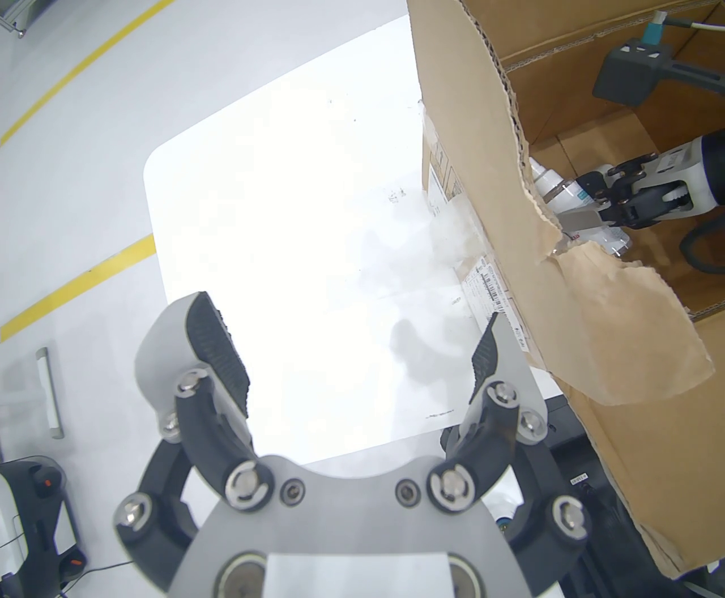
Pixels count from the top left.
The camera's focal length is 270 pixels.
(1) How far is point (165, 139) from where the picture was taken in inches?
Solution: 49.1
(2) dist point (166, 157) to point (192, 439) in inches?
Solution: 22.7
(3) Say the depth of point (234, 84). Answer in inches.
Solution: 46.9
